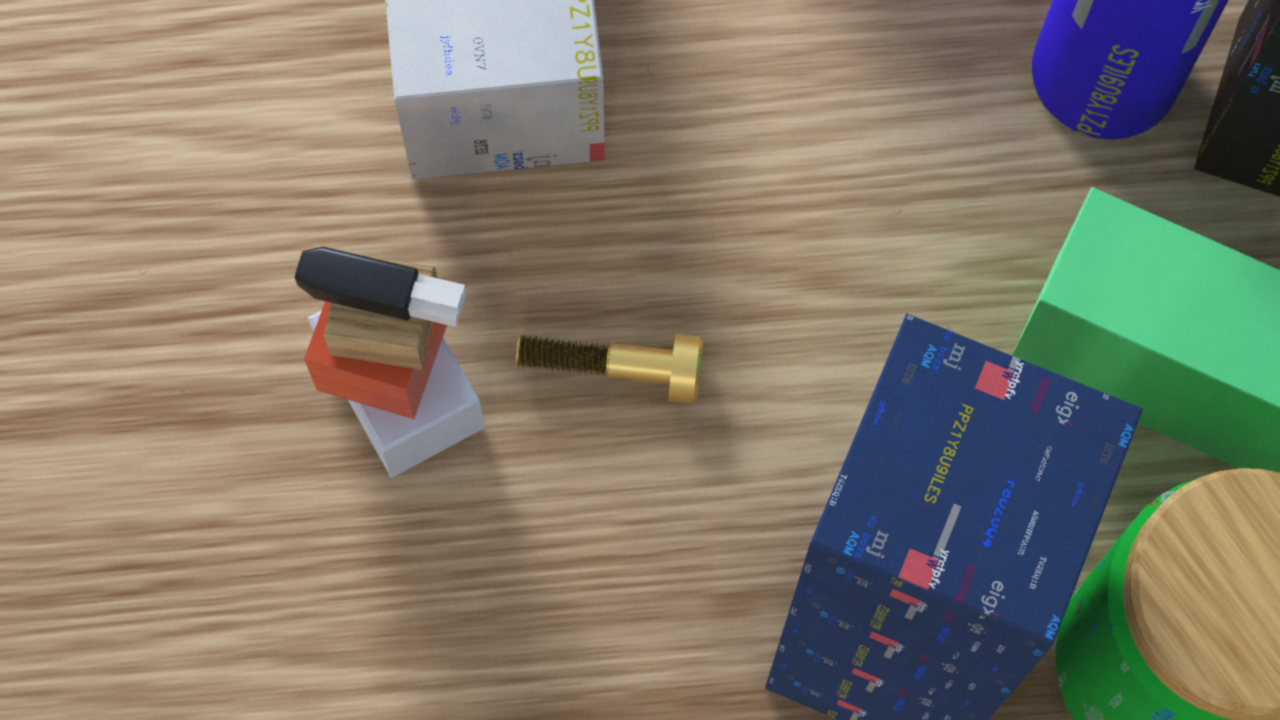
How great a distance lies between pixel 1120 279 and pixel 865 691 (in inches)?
6.16

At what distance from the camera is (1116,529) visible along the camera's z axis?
817 mm

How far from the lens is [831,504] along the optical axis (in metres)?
0.607

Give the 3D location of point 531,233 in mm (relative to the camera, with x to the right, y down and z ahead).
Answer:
(-38, -44, 848)

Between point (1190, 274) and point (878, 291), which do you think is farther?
point (878, 291)

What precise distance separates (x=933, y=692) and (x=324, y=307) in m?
0.227

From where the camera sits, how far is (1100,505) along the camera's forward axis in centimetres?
60.8

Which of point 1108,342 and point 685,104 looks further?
point 685,104

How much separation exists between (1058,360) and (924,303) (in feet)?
0.181

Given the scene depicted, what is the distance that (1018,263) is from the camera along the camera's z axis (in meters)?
0.846

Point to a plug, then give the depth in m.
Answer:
(378, 286), 0.734 m

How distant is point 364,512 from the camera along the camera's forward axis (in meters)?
0.817

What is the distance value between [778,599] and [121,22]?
1.031ft

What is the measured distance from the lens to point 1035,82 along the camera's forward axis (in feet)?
2.820

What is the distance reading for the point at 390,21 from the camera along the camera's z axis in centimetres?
79.6

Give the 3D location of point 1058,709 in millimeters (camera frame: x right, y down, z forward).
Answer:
(138, 115, 798)

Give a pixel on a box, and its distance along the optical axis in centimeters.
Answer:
(950, 534), 60.5 centimeters

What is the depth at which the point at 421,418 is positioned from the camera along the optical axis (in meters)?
0.792
